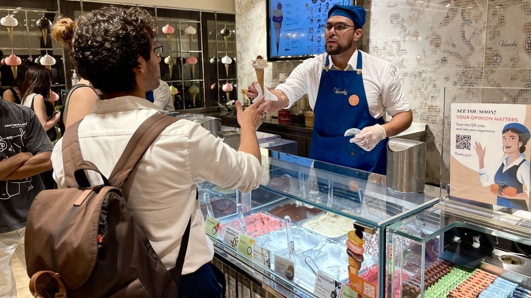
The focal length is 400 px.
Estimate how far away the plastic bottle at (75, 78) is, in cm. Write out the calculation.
Opposite edges: (73, 69), (74, 85)
Physical size ≈ 19.3 cm
Size in pixels = sqrt((74 - 73)^2 + (85 - 69)^2) = 16 px
Distance = focal length * physical size / size in pixels = 400 * 19.3 / 16 = 482.5 cm
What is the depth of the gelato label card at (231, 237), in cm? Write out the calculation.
Opposite edges: (233, 227), (229, 246)
Physical size ≈ 8.5 cm
Size in pixels = sqrt((233 - 229)^2 + (246 - 227)^2) = 19 px
Distance = focal length * physical size / size in pixels = 400 * 8.5 / 19 = 178.9 cm
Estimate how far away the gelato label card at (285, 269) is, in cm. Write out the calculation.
Opposite edges: (274, 255), (292, 280)
Physical size ≈ 12.1 cm
Size in pixels = sqrt((292 - 274)^2 + (280 - 255)^2) = 31 px
Distance = focal length * physical size / size in pixels = 400 * 12.1 / 31 = 156.1 cm
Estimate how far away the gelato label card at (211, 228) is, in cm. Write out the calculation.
Opposite edges: (212, 217), (212, 237)
Physical size ≈ 9.8 cm
Size in pixels = 237 - 217 = 20 px
Distance = focal length * physical size / size in pixels = 400 * 9.8 / 20 = 196.0 cm
